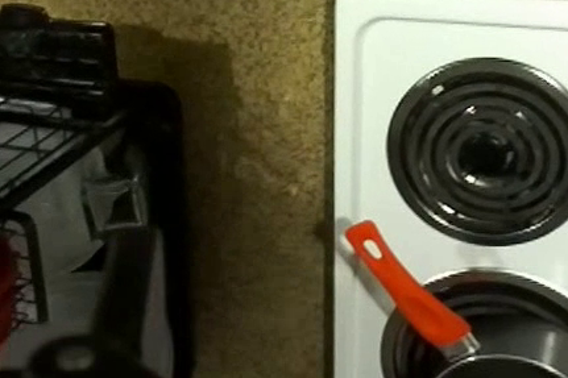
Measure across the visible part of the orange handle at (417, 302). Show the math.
Physical size ≈ 15.7 cm
Endpoints: (348, 228), (461, 349)
Size in the image = √((461 - 348)² + (349 - 228)²) = 166 px
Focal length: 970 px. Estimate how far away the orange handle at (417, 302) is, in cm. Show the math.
Depth = focal length · physical size / size in the image = 970 · 15.7 / 166 = 91.7 cm
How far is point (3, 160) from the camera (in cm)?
85.6
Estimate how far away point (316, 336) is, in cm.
108.4
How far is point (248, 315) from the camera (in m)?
1.11
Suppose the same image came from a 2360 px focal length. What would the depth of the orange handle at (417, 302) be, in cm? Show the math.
Depth = focal length · physical size / size in the image = 2360 · 15.7 / 166 = 223.2 cm
